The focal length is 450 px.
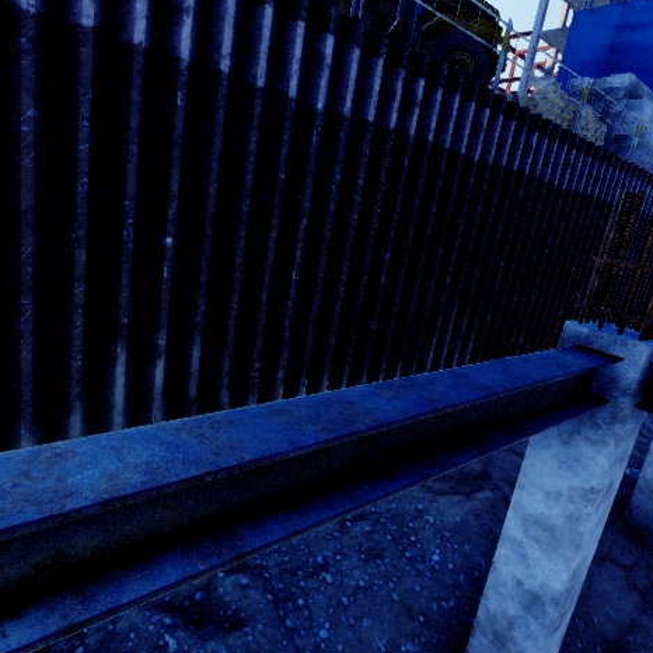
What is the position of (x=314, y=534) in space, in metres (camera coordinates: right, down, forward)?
(-0.17, 2.67, 5.86)

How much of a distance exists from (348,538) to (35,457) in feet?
17.6

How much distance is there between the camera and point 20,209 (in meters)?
4.26

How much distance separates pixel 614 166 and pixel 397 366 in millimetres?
9493

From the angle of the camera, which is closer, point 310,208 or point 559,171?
point 310,208

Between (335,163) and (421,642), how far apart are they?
20.3 feet

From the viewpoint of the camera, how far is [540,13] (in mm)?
41564

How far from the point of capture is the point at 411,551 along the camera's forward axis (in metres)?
6.06

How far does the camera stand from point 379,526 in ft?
20.5

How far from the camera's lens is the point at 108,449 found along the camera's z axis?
1.32 metres

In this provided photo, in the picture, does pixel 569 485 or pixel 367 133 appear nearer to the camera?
pixel 569 485

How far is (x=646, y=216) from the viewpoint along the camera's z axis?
1605 centimetres

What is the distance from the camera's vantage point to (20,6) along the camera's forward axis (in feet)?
12.4

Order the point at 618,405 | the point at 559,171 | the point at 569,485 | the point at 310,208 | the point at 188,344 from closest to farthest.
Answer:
the point at 618,405
the point at 569,485
the point at 188,344
the point at 310,208
the point at 559,171

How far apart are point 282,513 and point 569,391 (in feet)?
8.80

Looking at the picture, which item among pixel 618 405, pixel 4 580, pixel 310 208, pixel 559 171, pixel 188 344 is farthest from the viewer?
pixel 559 171

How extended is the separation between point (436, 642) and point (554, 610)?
1.70 meters

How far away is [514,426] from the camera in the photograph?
2.90 m

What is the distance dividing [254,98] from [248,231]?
1676 millimetres

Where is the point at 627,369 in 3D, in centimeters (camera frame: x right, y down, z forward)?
(231, 32, 362)

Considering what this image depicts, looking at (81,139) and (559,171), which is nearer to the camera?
(81,139)

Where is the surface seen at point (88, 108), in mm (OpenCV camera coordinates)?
(-2432, -2227, 4372)

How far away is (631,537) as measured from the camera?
794 cm
